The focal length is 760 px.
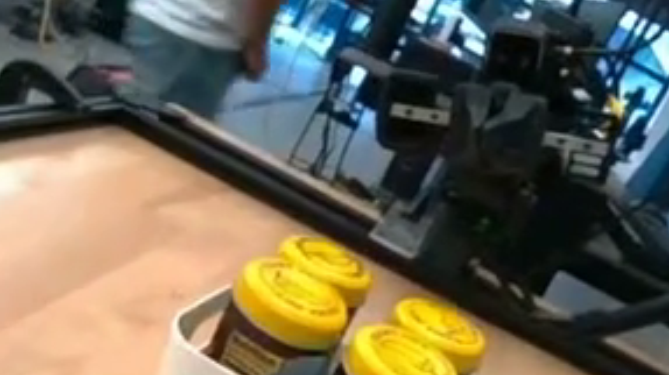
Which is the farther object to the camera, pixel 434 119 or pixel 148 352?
pixel 434 119

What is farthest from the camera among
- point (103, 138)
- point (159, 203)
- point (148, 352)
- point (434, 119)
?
point (103, 138)

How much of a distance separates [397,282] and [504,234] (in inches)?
4.79

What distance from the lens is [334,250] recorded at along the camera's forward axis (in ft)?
1.25

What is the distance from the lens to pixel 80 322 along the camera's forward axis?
440mm

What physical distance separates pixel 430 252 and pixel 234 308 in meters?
0.47

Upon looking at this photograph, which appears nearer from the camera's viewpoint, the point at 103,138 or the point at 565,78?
the point at 565,78

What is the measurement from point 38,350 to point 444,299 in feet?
1.43

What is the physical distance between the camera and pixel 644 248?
1023mm

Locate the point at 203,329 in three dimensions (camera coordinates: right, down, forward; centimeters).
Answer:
(-5.9, 6.5, 34.9)

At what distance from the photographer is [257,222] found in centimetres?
71.3

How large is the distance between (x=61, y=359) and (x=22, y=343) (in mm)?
21

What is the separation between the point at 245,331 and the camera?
0.994ft

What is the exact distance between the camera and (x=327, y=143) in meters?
1.23

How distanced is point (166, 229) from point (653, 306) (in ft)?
1.52

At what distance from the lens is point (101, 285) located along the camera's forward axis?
485 mm

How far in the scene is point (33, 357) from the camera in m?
0.39

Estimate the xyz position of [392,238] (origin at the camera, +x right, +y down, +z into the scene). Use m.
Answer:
(0.061, 0.053, 0.775)

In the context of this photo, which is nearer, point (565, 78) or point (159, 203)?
point (565, 78)

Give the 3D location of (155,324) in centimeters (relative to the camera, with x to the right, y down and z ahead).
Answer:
(-10.8, 8.4, 47.0)

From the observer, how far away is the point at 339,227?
0.77m

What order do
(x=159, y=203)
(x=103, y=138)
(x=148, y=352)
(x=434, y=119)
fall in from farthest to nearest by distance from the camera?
(x=103, y=138), (x=159, y=203), (x=434, y=119), (x=148, y=352)

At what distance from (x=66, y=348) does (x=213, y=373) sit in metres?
0.15
